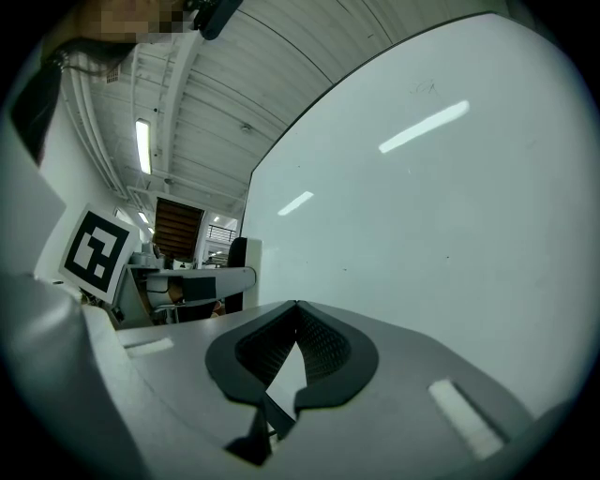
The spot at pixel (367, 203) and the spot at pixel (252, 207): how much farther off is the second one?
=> 35.0 cm.
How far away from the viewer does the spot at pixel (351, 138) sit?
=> 21.9 cm.
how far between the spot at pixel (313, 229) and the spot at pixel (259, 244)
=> 11.8 cm.
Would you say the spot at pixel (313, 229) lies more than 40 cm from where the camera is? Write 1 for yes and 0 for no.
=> 0
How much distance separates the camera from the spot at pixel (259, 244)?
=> 16.2 cm.
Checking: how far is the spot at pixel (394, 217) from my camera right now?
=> 15.0 cm.
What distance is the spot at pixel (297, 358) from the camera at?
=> 22.0 cm.
